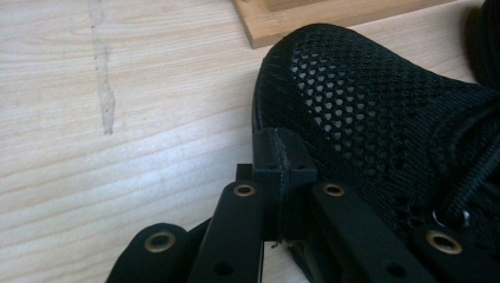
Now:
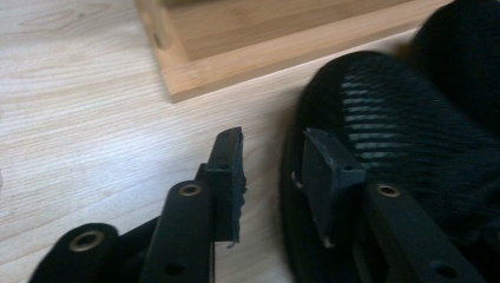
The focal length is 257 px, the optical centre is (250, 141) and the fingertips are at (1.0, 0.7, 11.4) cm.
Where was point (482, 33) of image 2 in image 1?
out of view
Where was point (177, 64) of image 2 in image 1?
[258, 14]
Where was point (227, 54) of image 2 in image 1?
[302, 8]
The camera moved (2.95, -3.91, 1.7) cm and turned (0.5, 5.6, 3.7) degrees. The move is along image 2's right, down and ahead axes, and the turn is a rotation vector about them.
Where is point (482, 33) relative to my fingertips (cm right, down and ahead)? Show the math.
In image 1: out of view, so can't triangulate
Depth by eye: about 13.7 cm
Right of the camera = (x - centre x) * depth / focal length = (482 - 250) * 13.7 / 257 = 12.4 cm
Down from the camera = (y - centre y) * depth / focal length = (33 - 141) * 13.7 / 257 = -5.8 cm
From the fingertips = (right, down, depth) - fingertips = (12.4, -5.8, 13.7) - (1.0, 0.7, 11.4) = (11.4, -6.5, 2.3) cm
Between the fingers? no
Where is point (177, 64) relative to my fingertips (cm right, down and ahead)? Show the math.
In image 1: (258, 14)
Lens distortion: small
Without the rotation = (258, 14) rotated by (-0.5, -5.6, -3.7) degrees = (225, 17)
Parallax in x = 225 - 177 = 48 px
Pixels from centre = 225 - 250 = -25 px
Depth = (focal length * move right - pixels from centre * move ahead) / parallax = (257 * 2.95 - (-25) * 1.7) / 48 = (758.15 - (-42.5)) / 48 = 800.65 / 48 = 16.7 cm
Right of the camera = (x - centre x) * depth / focal length = (177 - 250) * 16.7 / 257 = -4.7 cm
Down from the camera = (y - centre y) * depth / focal length = (64 - 141) * 16.7 / 257 = -5.0 cm
From the fingertips = (right, down, depth) - fingertips = (-4.7, -5.0, 16.7) - (1.0, 0.7, 11.4) = (-5.7, -5.7, 5.3) cm
Between the fingers? no
